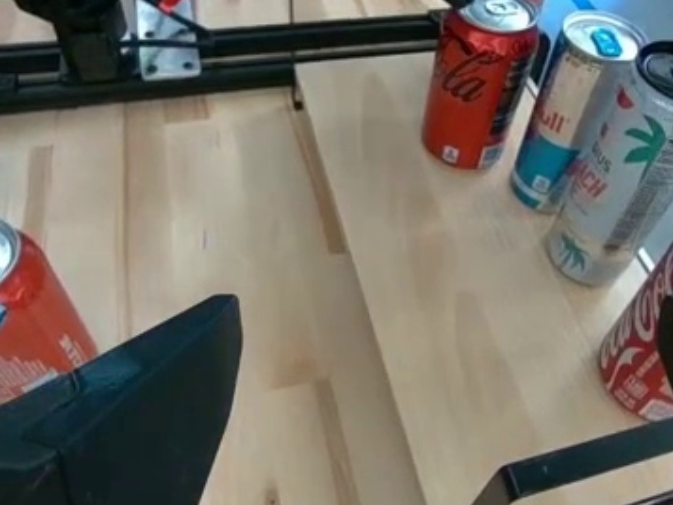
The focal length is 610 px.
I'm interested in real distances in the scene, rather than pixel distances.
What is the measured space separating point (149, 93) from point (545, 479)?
48.1 cm

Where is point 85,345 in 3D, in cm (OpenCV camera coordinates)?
(-14.5, 5.4, 38.0)

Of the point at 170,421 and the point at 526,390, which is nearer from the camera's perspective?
the point at 170,421

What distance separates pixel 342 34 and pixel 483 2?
0.249m

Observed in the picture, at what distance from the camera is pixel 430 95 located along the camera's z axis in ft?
1.396

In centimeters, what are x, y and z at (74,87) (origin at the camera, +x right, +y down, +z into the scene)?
(-22.1, -14.1, 54.1)

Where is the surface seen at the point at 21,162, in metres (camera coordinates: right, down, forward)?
(-0.247, -0.072, 0.512)

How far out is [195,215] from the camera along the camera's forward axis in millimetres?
482

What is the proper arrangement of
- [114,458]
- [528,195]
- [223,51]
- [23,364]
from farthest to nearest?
[223,51] → [528,195] → [23,364] → [114,458]

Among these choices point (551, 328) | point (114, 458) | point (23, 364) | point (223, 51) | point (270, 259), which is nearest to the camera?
point (114, 458)

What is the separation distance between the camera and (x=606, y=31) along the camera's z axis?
342 mm

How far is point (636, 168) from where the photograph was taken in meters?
0.308

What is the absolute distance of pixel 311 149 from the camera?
52.7 centimetres

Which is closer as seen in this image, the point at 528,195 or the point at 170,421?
the point at 170,421

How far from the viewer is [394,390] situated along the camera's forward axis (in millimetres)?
350

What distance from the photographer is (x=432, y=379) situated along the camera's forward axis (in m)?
0.353

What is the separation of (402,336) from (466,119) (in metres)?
0.154

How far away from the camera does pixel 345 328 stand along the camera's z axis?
0.424 m

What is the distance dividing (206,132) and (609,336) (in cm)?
36.5

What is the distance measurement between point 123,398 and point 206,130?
19.25 inches

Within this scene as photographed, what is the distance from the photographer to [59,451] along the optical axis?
6.3 cm

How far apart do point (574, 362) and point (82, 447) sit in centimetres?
34.1

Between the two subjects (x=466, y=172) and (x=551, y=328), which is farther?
(x=466, y=172)
